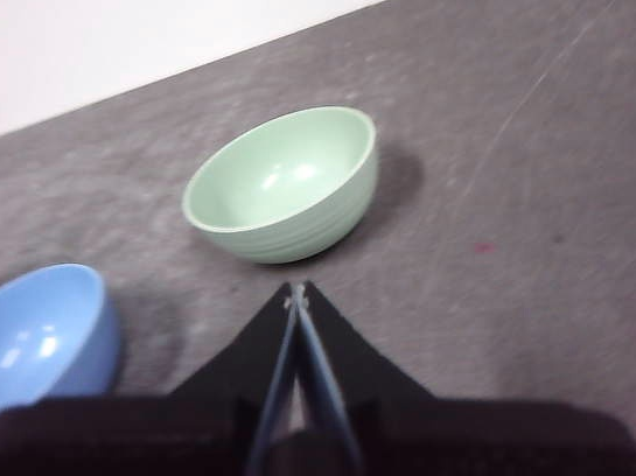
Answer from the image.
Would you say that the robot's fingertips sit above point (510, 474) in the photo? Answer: Yep.
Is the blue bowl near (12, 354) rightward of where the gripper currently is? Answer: Nope.
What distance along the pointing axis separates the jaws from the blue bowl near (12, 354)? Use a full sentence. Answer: Looking down the gripper's axis, the fingertips are behind the blue bowl near (12, 354) by 7.1 inches.
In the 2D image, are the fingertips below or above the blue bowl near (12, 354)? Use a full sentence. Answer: The fingertips appear above the blue bowl near (12, 354) in the 2D image.
